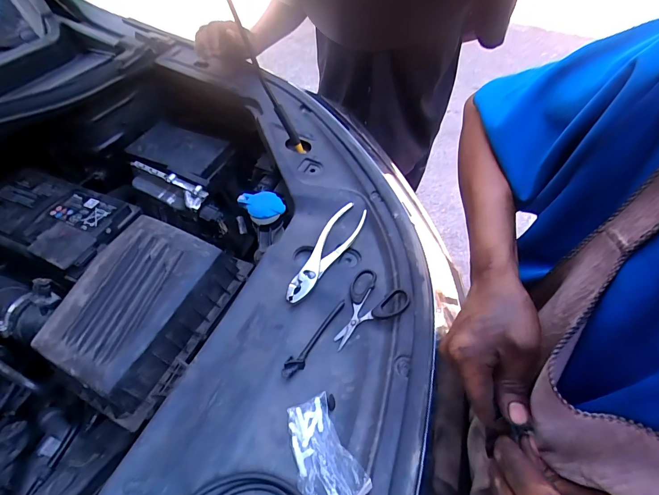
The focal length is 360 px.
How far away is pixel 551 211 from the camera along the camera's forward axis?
0.318 meters

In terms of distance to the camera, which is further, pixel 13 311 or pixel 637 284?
pixel 13 311

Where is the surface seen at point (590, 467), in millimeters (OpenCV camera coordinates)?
(169, 143, 231)

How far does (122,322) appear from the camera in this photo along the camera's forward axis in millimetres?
508

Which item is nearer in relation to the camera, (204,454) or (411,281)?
(204,454)

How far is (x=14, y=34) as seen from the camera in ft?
2.407

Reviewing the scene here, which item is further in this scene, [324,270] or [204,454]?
[324,270]

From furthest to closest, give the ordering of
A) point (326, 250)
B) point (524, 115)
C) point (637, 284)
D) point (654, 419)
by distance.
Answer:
point (326, 250), point (524, 115), point (637, 284), point (654, 419)

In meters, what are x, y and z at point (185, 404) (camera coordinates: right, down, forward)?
(-0.159, 0.173, 0.394)

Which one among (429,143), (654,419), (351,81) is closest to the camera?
(654,419)

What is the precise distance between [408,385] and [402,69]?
0.650 m

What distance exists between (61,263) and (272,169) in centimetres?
38.2

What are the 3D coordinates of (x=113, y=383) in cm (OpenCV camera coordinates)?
(-28.4, 17.9, 46.9)

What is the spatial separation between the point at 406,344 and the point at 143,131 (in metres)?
0.720

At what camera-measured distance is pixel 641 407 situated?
0.640 ft

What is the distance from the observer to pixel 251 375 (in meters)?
0.421

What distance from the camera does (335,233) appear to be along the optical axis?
0.558 meters

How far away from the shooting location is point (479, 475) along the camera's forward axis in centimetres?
34.9

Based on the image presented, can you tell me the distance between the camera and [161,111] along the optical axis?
30.74 inches

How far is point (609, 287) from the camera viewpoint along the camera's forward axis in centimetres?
23.4

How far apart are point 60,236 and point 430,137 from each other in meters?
0.861

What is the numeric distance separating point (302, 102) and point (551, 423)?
2.118 feet

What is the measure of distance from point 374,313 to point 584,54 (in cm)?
33.1
